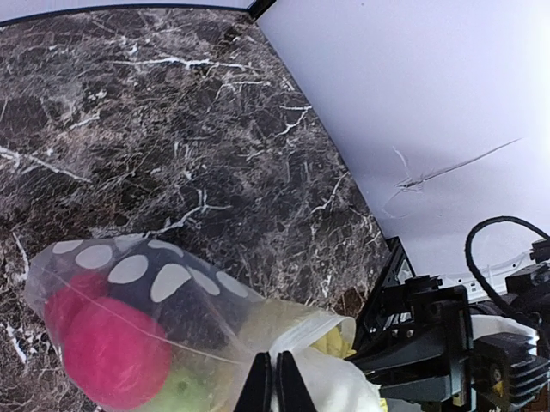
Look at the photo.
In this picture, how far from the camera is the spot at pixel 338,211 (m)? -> 0.589 m.
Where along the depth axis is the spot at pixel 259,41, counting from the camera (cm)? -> 60.7 cm.
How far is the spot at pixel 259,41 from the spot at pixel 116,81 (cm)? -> 38.4 cm.
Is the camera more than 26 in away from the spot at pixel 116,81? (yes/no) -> No.
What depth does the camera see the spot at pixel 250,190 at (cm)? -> 44.9 cm.
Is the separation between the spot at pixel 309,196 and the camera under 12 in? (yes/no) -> No.
